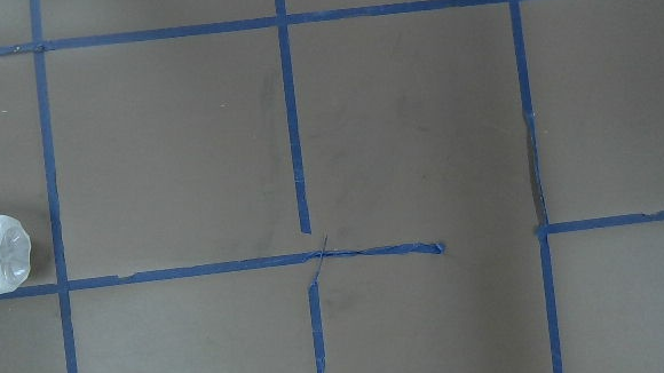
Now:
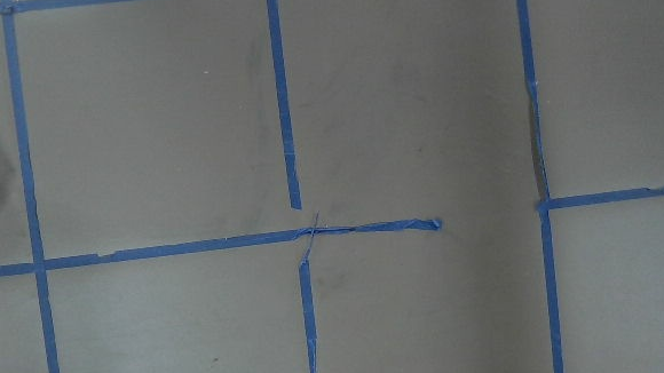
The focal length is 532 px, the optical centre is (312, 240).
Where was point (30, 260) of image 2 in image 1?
[54, 281]
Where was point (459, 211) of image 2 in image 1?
[461, 235]
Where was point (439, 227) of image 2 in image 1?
[442, 250]
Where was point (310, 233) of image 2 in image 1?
[319, 257]
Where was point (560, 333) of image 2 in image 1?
[561, 353]
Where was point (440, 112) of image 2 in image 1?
[442, 142]
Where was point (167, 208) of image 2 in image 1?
[184, 233]
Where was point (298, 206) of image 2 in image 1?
[307, 230]
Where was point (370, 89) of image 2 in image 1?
[376, 121]
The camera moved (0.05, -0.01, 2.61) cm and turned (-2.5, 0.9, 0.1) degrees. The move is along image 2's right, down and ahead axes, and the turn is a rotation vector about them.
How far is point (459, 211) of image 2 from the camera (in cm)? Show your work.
In image 1: (461, 235)
Lens distortion: small
With the camera's turn undone = (461, 235) rotated by (2.5, -0.9, -0.1) degrees = (452, 212)
Parallax in x = 452 - 459 = -7 px, too small to triangulate
Estimated depth: about 51.3 cm
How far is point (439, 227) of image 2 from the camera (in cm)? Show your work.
In image 1: (442, 250)
Lens distortion: small
With the camera's turn undone = (442, 250) rotated by (2.5, -0.9, -0.1) degrees = (433, 227)
Parallax in x = 433 - 439 = -6 px, too small to triangulate
Estimated depth: about 51.2 cm
